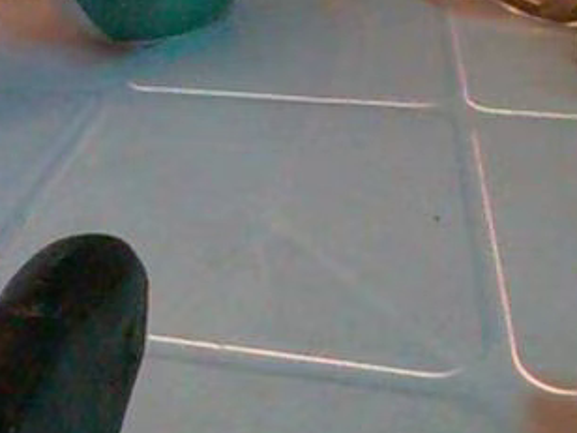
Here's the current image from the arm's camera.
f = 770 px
Taking the point at <34, 323> as the reference, how far behind it is the point at <175, 417> in depth? A rough figure will do.
Answer:
0.05m
From this vantage point, how far off is the point at <210, 242>? A rough figure will do.
Answer:
0.16m
If I'm looking through this camera, how far away is the point at <330, 390>? A rough figure will do.
Answer:
0.12m
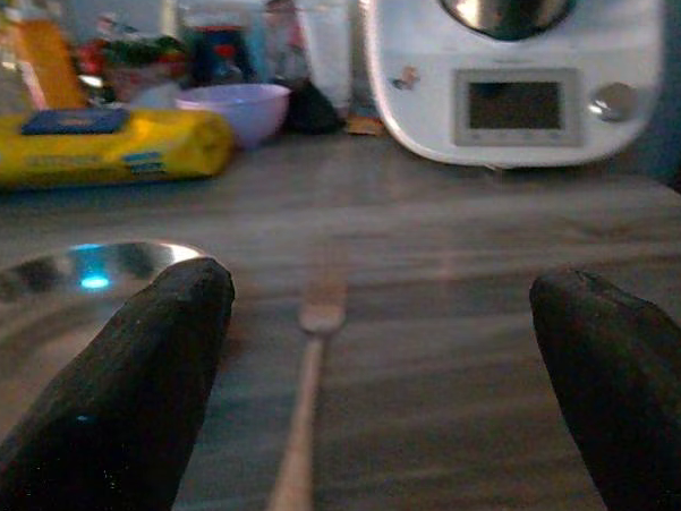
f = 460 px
Taking the point at <619, 444> as the reference, how far behind it is the point at <254, 270> in depth? A rough figure will do.
Answer:
0.23m
From this vantage point, how far off is the point at <109, 209>? A rough figure will do.
Answer:
0.40m
If I'm looking through this camera, how far away is the point at <272, 500>? A rough figure will do.
Answer:
0.16m
